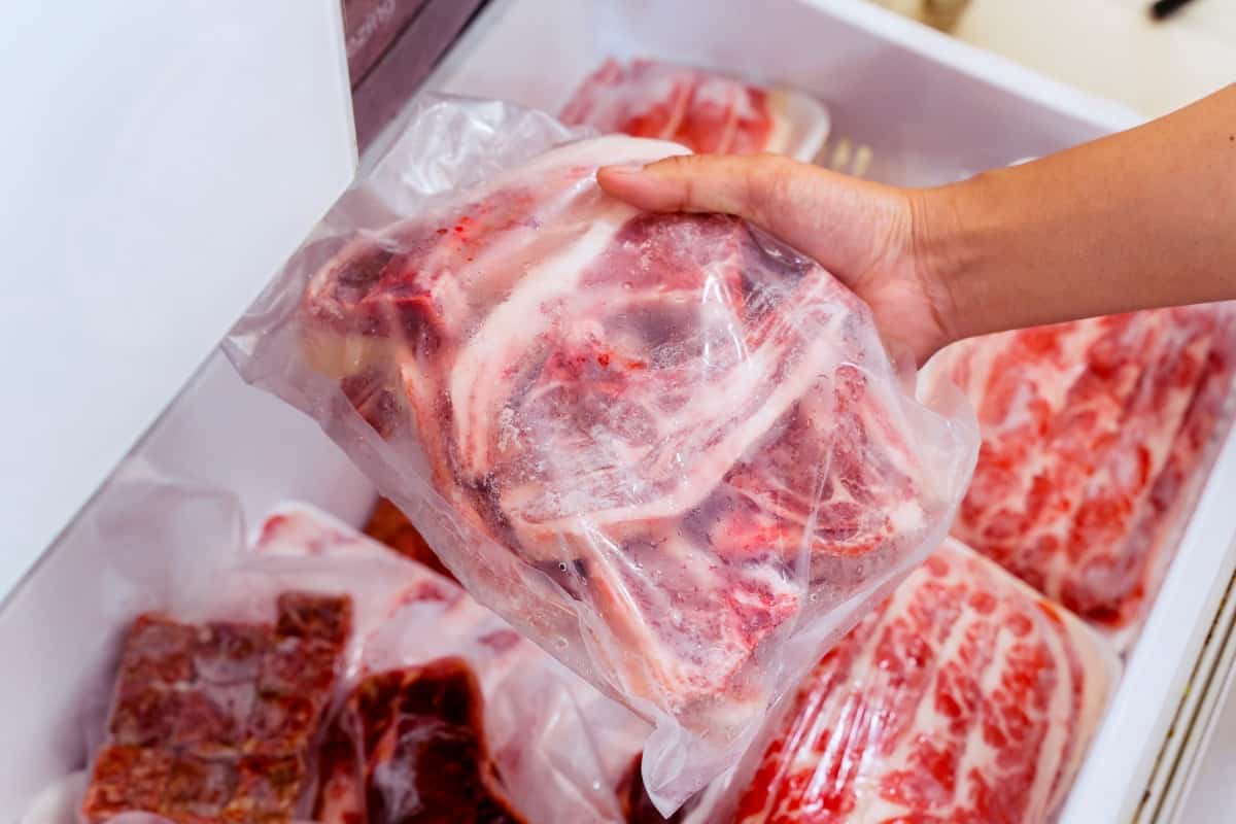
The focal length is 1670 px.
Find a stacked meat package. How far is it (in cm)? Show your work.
Location: (698, 109)
Edges: (575, 94), (827, 129)
Apparent span = √((827 − 575)² + (129 − 94)²) = 254 px
Actual span ≈ 12.0 cm
Depth = focal length × actual span ÷ apparent span = 1670 × 12.0 ÷ 254 = 78.9 cm
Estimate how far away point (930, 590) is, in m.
0.64
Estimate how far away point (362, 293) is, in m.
0.51
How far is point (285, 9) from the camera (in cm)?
44.2
